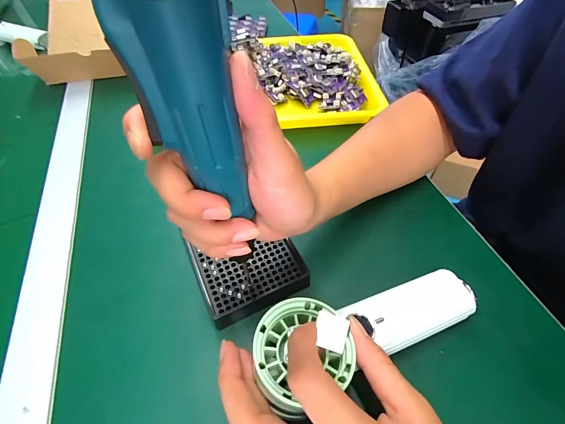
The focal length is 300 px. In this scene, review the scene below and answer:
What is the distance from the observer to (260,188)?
169 millimetres

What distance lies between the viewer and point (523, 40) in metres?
0.223

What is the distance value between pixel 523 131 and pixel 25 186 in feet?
2.137

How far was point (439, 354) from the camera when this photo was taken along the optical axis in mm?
233

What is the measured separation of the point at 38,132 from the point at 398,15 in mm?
1346

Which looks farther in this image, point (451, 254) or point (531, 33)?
point (451, 254)

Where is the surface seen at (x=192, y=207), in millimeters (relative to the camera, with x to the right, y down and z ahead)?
(-47, -2, 155)

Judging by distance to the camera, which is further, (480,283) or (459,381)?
(480,283)

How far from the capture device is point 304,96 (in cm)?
44.0

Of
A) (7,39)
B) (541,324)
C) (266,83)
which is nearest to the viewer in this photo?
(541,324)

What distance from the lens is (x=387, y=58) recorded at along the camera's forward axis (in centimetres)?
141.6

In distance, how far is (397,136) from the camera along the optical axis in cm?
29.2

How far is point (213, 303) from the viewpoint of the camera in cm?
25.3

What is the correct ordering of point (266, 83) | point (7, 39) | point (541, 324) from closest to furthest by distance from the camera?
point (541, 324), point (266, 83), point (7, 39)

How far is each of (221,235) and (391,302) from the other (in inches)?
5.61

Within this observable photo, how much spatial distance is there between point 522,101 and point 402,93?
127.1 cm

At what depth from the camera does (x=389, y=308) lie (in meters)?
0.223

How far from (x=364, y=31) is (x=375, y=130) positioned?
1.558 m

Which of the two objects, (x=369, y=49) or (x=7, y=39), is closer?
(x=7, y=39)

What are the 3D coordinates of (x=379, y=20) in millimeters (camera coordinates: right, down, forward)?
(493, -974, 1512)

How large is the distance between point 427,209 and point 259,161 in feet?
0.748

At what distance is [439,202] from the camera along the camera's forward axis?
0.321 metres

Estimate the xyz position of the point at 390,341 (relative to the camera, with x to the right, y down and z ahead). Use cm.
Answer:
(7.5, 9.0, 20.7)
